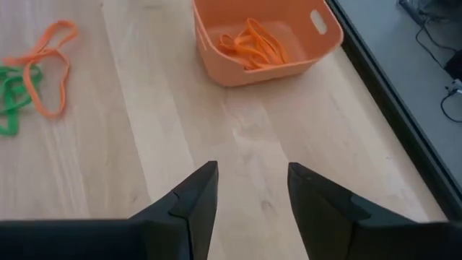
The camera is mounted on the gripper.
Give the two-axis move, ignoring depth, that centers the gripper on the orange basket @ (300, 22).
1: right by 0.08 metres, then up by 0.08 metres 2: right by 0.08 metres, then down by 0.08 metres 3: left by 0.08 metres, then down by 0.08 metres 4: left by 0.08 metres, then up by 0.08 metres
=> 1
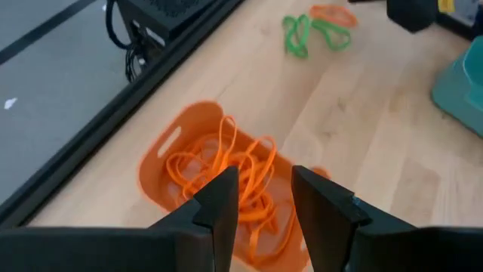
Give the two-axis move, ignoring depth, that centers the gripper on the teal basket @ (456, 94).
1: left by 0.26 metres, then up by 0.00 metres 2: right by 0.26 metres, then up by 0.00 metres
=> 2
